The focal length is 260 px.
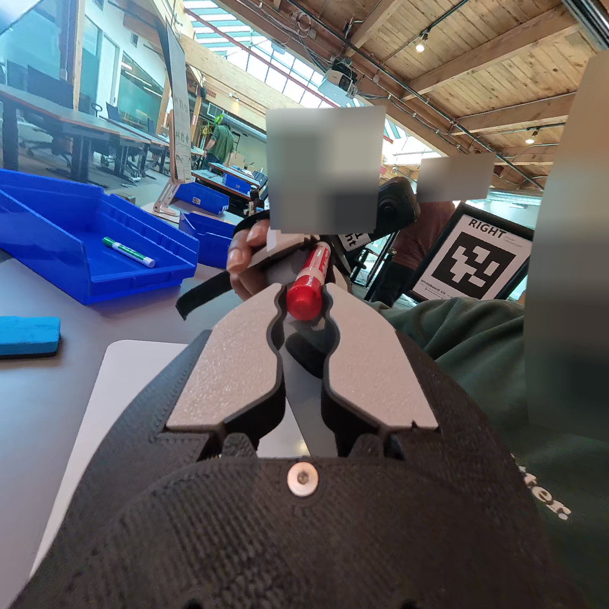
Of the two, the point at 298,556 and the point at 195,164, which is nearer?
the point at 298,556

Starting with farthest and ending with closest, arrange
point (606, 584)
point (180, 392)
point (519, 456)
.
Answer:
point (519, 456) → point (606, 584) → point (180, 392)

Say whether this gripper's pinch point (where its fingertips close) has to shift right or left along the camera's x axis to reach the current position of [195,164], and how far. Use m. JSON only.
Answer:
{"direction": "left", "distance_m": 2.083}

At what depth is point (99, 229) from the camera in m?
0.59

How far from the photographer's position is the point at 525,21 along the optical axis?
105.11 inches

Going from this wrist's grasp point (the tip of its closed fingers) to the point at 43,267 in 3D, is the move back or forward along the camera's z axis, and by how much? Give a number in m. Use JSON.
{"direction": "forward", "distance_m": 0.237}

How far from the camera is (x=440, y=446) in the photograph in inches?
2.34

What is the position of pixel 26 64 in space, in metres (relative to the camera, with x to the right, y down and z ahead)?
(-3.916, -3.380, 3.599)

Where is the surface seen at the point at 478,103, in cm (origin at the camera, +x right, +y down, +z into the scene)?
(285.9, -330.8, 420.6)

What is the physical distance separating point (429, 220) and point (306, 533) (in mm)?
1804

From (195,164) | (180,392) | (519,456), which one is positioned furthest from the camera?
(195,164)

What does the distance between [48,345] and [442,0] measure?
15.295ft

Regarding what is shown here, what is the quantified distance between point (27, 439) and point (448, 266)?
0.91 metres

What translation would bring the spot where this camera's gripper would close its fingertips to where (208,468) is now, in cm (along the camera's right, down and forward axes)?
(-1.9, 4.2, -9.3)

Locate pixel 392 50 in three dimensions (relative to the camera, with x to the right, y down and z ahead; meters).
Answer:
(1.359, -3.905, 3.930)

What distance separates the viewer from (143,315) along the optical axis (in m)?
0.41

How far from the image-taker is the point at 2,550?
162mm

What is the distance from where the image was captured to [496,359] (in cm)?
33.0

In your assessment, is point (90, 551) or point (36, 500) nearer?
point (90, 551)

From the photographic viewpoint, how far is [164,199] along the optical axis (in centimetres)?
102.9

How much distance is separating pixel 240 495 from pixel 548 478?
12.98 inches

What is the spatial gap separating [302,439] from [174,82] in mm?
1146

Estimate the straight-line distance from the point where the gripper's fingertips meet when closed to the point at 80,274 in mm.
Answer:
372

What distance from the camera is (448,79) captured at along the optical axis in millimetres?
3586

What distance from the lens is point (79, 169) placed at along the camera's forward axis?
10.386 feet

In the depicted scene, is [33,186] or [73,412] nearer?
[73,412]
